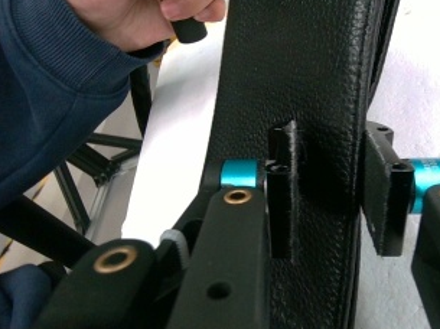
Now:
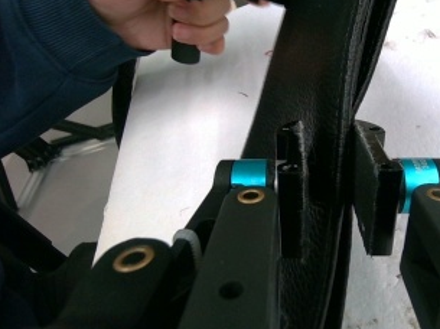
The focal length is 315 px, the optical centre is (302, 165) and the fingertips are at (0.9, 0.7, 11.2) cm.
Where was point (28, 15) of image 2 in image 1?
[26, 39]
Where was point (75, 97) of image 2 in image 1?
[90, 115]
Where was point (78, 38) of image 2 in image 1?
[77, 55]
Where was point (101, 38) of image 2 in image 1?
[98, 51]
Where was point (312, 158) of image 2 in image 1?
[303, 158]
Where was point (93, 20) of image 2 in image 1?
[85, 34]
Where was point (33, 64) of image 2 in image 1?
[41, 89]
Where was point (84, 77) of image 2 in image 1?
[93, 94]
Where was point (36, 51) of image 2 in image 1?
[41, 75]
